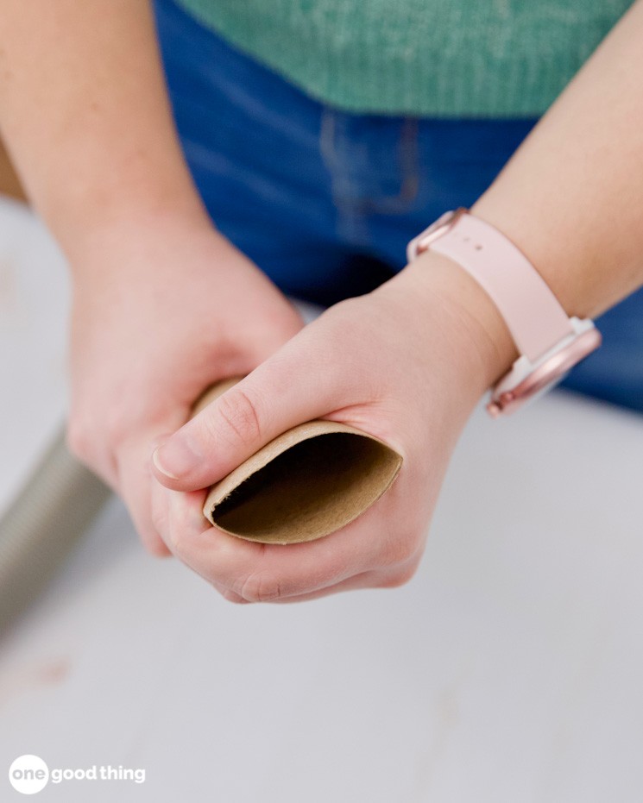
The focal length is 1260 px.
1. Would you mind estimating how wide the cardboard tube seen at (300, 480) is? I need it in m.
0.052
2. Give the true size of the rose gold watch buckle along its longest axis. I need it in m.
0.023
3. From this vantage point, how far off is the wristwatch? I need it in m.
0.369
